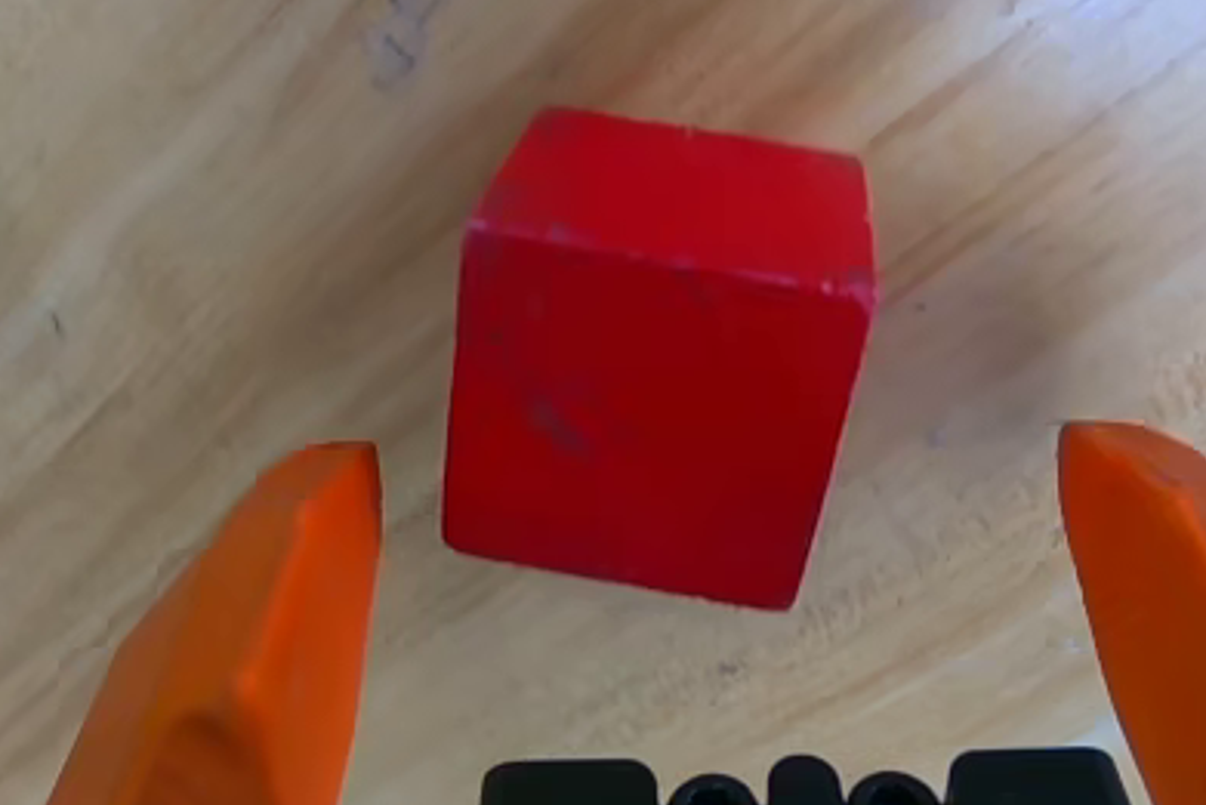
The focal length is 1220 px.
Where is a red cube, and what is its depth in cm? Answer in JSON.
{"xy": [667, 285], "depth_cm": 11.5}
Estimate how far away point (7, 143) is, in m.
0.162
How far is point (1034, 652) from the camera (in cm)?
18.3
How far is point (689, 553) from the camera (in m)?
0.130
